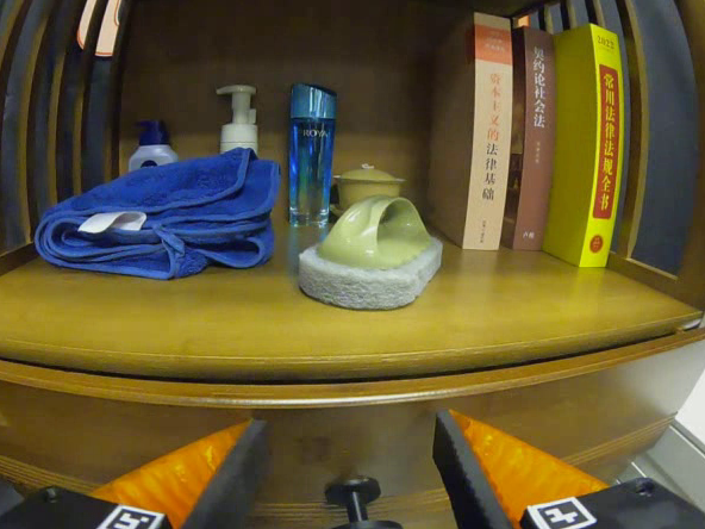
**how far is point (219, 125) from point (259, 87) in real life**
3 inches

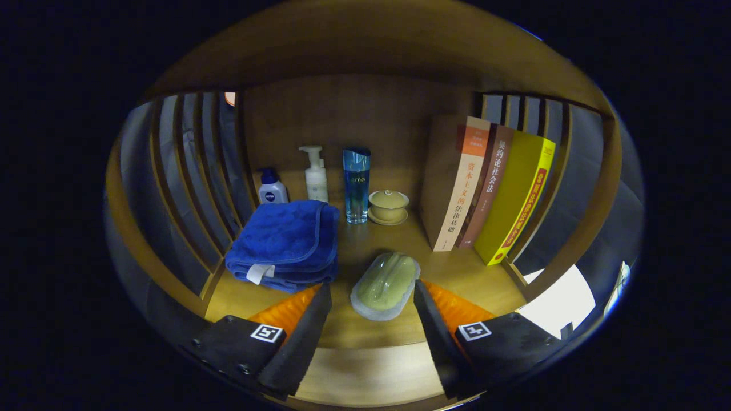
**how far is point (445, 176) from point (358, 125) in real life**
9 inches

